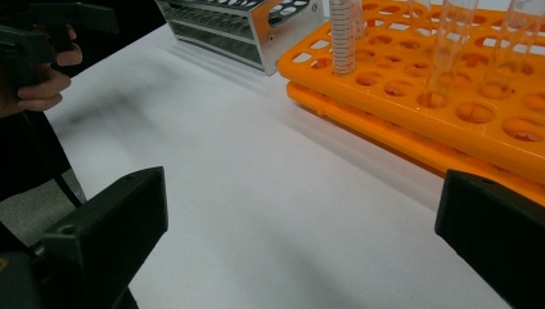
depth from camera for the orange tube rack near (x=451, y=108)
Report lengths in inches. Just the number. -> 6
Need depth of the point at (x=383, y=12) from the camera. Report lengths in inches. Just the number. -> 10
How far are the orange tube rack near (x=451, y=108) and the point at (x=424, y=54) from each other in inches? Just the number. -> 2
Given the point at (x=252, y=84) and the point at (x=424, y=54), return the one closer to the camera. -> point at (x=424, y=54)
